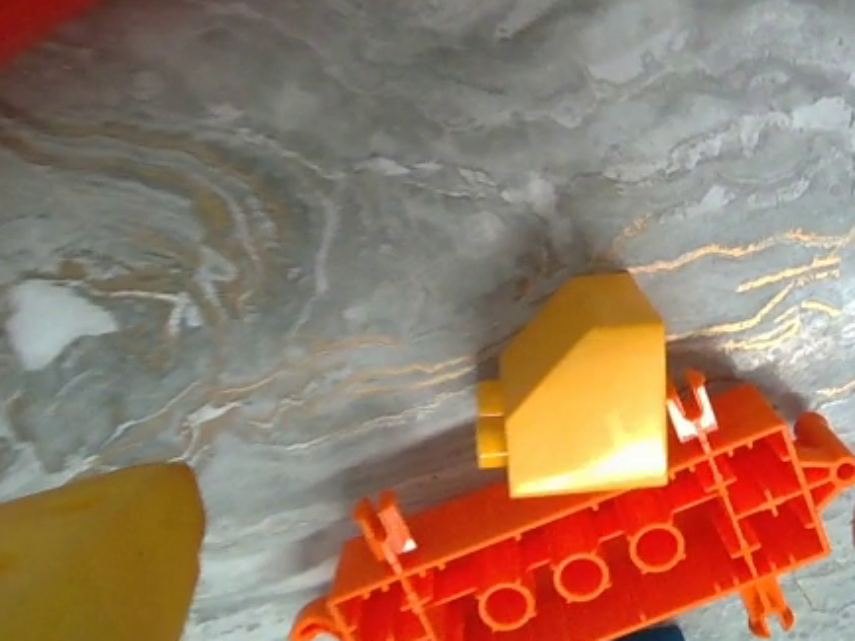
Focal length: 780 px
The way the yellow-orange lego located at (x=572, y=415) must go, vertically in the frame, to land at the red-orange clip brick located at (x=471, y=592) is down.
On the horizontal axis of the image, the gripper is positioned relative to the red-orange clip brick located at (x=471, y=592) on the right.
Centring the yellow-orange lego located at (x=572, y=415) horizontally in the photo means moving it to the left.
